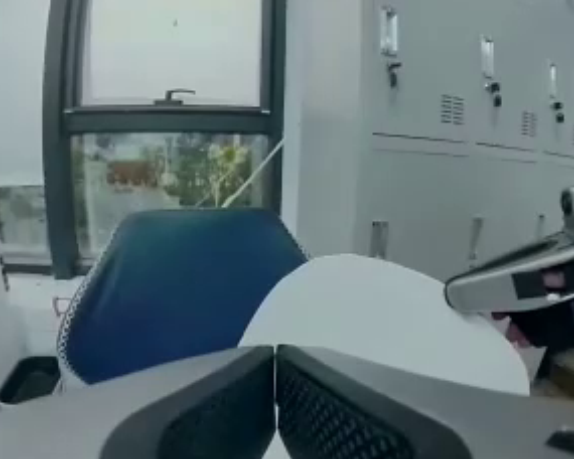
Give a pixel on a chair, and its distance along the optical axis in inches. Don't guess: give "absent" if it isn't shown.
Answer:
<166, 282>, 18.9 in
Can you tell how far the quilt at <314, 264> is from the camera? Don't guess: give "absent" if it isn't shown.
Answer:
absent
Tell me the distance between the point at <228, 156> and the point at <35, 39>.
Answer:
The distance is about 40.9 in.
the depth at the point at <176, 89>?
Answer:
Somewhere near 45.3 in.
